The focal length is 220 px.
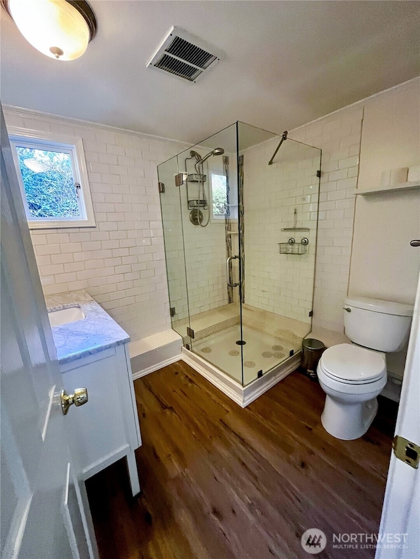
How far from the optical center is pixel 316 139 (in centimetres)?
213

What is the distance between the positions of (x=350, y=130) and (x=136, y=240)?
2211mm

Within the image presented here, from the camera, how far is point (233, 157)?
222 cm

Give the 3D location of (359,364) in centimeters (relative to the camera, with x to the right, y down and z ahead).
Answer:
(101, 58, 149)

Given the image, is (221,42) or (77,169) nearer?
(221,42)

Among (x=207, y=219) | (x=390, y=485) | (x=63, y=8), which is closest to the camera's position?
(x=390, y=485)

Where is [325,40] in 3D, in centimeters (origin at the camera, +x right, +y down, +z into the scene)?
(62, -129, 119)

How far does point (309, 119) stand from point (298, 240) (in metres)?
1.14

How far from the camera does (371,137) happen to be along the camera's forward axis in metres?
1.76

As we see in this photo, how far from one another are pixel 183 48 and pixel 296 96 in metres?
0.96

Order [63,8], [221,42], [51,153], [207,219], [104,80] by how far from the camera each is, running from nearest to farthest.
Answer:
[63,8] < [221,42] < [104,80] < [51,153] < [207,219]

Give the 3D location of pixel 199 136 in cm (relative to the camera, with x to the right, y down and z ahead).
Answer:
(-11, -152, 234)

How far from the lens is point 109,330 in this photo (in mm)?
1146

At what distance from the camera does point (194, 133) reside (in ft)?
7.39

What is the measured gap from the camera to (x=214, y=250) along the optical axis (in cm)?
284

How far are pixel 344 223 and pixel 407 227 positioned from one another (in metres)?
0.48

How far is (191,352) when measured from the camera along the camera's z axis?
2.43 metres

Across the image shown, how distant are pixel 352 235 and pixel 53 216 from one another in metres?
2.63

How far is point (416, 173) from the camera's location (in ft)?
5.00

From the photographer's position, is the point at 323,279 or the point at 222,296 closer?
the point at 323,279

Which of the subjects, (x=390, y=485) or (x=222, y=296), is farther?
(x=222, y=296)

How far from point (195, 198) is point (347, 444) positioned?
261cm

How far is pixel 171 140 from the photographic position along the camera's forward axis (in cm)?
238
